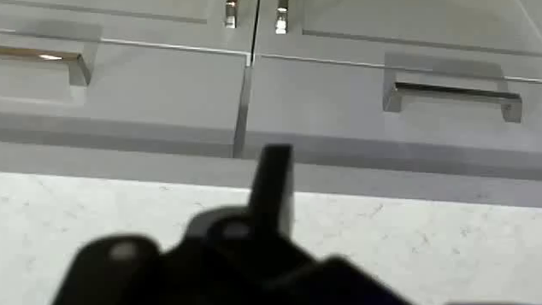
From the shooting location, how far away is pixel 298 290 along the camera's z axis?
93 mm

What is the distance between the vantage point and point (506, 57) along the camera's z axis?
753mm

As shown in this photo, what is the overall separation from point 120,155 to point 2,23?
291mm

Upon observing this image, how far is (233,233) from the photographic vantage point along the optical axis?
11.6 centimetres

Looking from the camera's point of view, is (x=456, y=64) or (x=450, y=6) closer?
(x=456, y=64)

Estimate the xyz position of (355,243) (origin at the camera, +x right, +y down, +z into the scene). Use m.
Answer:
(0.074, 0.078, 0.546)

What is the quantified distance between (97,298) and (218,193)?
413 mm

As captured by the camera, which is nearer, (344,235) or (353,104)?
(344,235)

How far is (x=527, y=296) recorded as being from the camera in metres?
0.585

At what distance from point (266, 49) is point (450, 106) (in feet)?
0.720

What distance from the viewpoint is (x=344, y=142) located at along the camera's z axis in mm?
595

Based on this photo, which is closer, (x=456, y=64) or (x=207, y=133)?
(x=207, y=133)

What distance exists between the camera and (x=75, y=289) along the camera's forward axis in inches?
4.07

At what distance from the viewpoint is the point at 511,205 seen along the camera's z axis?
1.693 feet

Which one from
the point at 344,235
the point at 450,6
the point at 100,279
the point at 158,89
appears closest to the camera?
the point at 100,279

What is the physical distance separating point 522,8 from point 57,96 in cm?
64.7

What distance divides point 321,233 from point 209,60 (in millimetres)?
254

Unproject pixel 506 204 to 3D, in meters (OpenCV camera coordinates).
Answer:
(0.198, 0.044, 0.516)

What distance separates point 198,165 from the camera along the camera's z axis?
52.7 cm

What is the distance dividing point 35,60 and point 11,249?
0.188m

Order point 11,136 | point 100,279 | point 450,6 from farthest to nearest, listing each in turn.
point 450,6
point 11,136
point 100,279

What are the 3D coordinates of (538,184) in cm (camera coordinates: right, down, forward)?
(23.6, 2.9, 53.7)

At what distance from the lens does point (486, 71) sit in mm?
722
